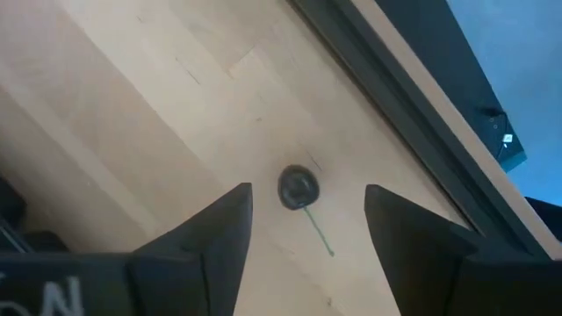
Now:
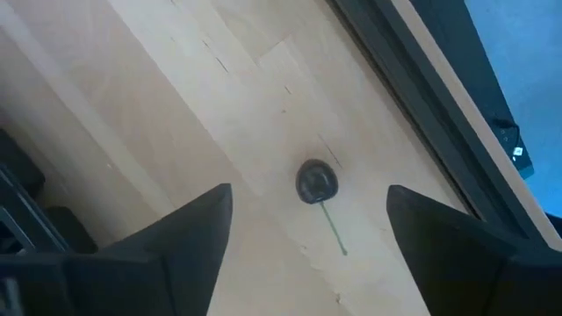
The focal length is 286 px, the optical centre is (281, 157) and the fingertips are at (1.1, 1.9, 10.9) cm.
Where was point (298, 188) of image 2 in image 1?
[281, 195]
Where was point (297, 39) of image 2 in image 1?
[265, 45]
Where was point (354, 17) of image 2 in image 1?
[318, 21]
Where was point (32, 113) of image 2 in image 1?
[9, 140]
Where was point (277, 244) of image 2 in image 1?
[265, 252]
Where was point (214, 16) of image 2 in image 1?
[182, 29]
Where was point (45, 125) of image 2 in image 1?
[22, 150]
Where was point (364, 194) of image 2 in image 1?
[346, 195]
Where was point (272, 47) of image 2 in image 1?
[242, 57]
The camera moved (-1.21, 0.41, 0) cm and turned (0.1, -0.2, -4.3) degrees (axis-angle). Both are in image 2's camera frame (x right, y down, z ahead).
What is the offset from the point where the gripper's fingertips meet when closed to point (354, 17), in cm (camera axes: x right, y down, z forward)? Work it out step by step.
Same point in image 1: (318, 21)
Lens distortion: small
Corrected for the turn = (318, 21) rotated by (-0.1, 0.2, 4.3) degrees = (329, 25)
Disparity in x = 329 - 354 = -25 px
Pixels from centre = 329 - 281 = 48 px
Depth = (focal length × move right - pixels from centre × move ahead) / disparity = (286 × (-1.21) - 48 × 0) / (-25) = (-346.06 - 0) / (-25) = -346.06 / (-25) = 13.8 cm
Right of the camera = (x - centre x) × depth / focal length = (354 - 281) × 13.8 / 286 = 3.5 cm
Down from the camera = (y - centre y) × depth / focal length = (17 - 157) × 13.8 / 286 = -6.8 cm
From the fingertips = (right, down, depth) - fingertips = (3.5, -6.8, 13.8) - (1.1, 1.9, 10.9) = (2.4, -8.7, 2.9) cm
Would the fingertips close on that exact spot? no
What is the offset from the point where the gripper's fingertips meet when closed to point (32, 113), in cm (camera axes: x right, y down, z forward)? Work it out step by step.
Same point in image 1: (9, 140)
Lens distortion: small
Corrected for the turn = (9, 140) rotated by (-0.1, 0.2, 4.3) degrees = (13, 120)
Disparity in x = 13 - 32 = -19 px
Pixels from centre = 13 - 281 = -268 px
Depth = (focal length × move right - pixels from centre × move ahead) / disparity = (286 × (-1.21) - (-268) × 0) / (-19) = (-346.06 - 0) / (-19) = -346.06 / (-19) = 18.2 cm
Right of the camera ≈ -16.0 cm
Down from the camera ≈ -2.8 cm
From the fingertips = (right, down, depth) - fingertips = (-16.0, -2.8, 18.2) - (1.1, 1.9, 10.9) = (-17.1, -4.7, 7.3) cm
Would the fingertips close on that exact spot? no
